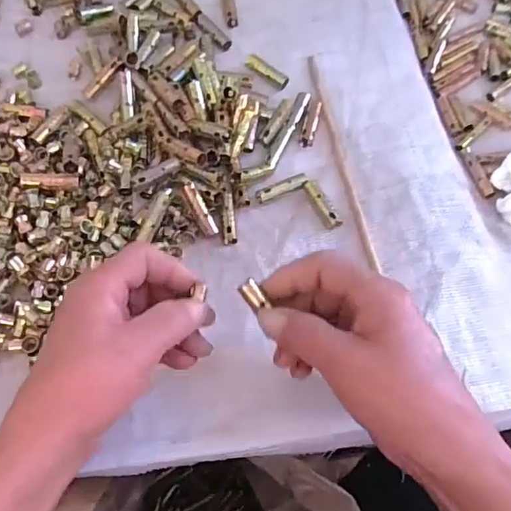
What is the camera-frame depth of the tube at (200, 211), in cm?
37.2
